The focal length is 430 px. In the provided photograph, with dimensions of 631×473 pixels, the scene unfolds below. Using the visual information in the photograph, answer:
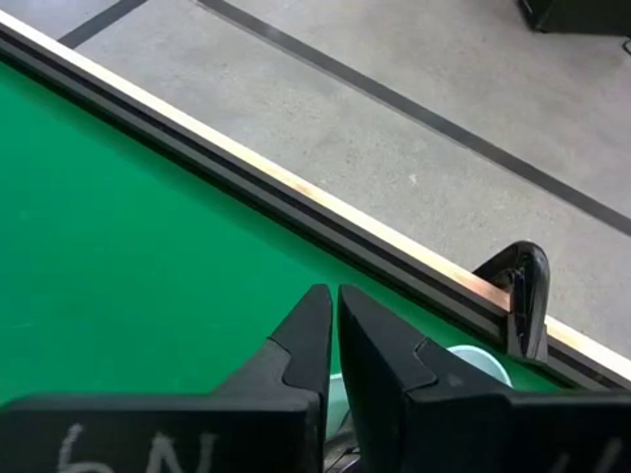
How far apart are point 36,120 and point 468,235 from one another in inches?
51.54

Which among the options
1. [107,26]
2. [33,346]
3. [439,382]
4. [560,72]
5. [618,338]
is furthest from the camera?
[560,72]

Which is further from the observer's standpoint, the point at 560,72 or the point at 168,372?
the point at 560,72

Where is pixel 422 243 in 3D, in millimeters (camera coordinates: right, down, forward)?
(335, 22, 1359)

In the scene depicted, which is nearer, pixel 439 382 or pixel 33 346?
pixel 439 382

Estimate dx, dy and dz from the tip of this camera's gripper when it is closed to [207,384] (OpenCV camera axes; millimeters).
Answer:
(-68, 66, 131)

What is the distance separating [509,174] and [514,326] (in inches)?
57.11

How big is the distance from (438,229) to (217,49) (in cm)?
104.9

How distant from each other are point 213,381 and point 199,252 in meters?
0.082

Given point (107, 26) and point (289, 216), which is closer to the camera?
point (289, 216)

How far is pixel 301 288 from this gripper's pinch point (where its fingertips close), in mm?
169

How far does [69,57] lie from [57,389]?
0.808 feet

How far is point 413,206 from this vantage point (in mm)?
1421

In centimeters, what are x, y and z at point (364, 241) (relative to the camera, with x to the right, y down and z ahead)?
(3.3, 0.3, 29.0)

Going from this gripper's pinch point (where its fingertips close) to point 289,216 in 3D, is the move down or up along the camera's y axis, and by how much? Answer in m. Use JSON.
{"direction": "up", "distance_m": 0.032}

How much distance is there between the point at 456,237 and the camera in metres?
1.395

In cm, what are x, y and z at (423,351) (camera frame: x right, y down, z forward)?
(1.8, 1.9, 7.2)

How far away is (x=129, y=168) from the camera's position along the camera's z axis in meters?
0.297

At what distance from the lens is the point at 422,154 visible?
1540 millimetres

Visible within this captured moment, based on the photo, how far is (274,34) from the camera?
170.0 cm

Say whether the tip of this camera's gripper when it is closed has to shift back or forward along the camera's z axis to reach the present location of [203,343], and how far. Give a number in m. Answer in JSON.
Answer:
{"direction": "forward", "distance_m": 0.141}

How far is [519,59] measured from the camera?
1.953m

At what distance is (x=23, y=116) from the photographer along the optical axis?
0.303m

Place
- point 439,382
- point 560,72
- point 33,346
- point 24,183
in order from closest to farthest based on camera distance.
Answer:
point 439,382, point 33,346, point 24,183, point 560,72

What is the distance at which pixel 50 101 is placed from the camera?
0.313 m

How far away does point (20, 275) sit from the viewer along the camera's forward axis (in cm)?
25.1

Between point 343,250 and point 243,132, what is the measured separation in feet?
4.046
